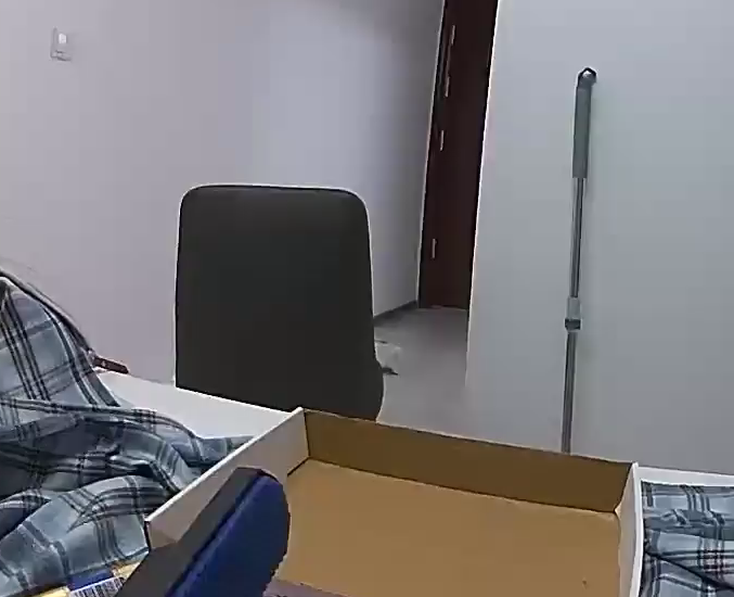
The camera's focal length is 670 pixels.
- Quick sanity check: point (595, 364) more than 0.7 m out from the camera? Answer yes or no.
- yes
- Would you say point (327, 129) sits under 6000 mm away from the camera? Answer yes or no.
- yes
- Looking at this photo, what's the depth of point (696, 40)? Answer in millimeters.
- 1215 mm
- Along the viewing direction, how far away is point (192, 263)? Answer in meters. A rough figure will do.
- 1.19 m
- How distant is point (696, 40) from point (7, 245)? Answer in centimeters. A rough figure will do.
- 187 cm
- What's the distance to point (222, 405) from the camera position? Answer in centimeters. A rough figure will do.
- 62 cm
